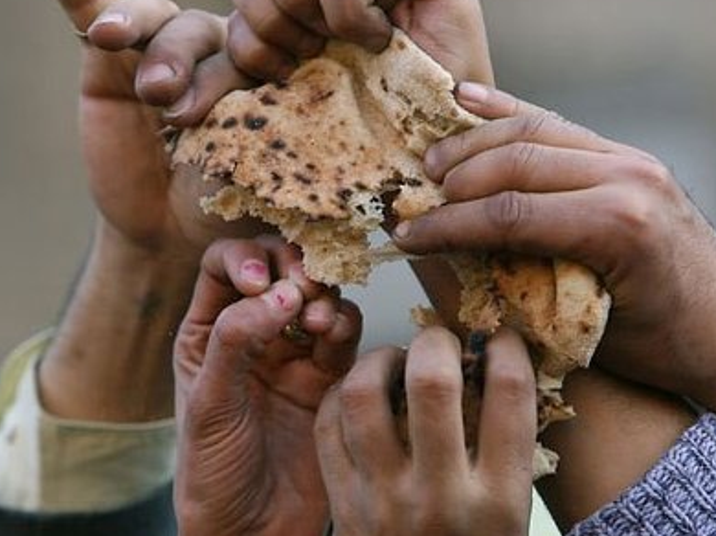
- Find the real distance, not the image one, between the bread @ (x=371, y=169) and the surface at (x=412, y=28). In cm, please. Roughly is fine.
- 7cm.
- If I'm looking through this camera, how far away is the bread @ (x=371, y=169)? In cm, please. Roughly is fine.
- 94cm.
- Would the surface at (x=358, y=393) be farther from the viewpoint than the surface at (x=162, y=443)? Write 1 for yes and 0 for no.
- 0
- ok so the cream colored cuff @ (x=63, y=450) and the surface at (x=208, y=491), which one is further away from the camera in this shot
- The cream colored cuff @ (x=63, y=450).
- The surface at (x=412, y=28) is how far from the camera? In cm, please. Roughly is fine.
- 96cm.
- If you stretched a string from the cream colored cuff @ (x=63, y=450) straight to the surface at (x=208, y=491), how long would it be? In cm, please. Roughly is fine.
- 26cm.
